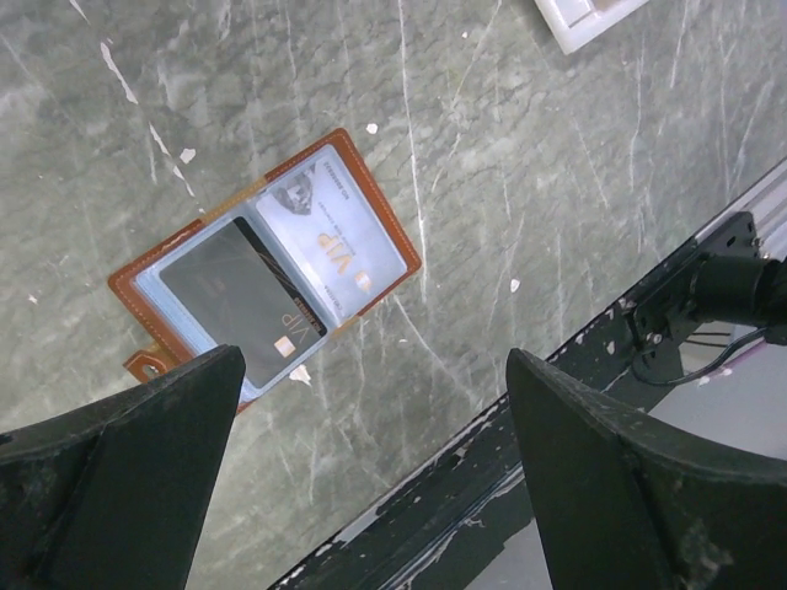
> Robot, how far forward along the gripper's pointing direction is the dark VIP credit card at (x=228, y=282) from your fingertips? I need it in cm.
9.4 centimetres.
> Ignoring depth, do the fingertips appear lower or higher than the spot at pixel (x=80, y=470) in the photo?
Higher.
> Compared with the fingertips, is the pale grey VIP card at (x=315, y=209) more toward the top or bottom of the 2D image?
Top.
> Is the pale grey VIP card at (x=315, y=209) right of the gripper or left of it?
Left.
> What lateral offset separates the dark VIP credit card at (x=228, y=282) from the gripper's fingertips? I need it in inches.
3.6 inches to the left.
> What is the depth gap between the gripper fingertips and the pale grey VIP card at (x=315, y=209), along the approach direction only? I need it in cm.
14.1 centimetres.
